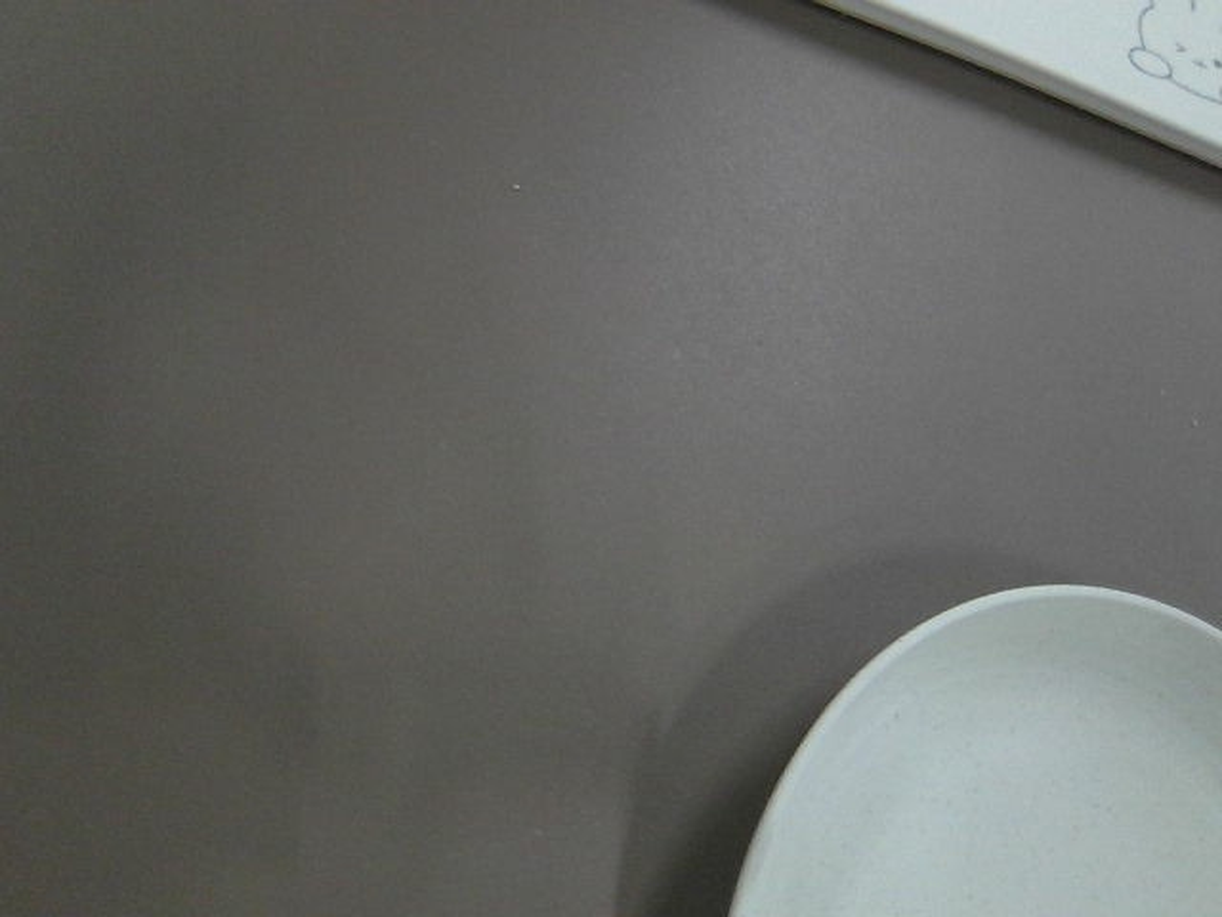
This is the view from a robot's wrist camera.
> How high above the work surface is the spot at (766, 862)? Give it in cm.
2.4
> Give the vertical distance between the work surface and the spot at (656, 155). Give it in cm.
0.0
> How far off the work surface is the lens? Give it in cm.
21.0
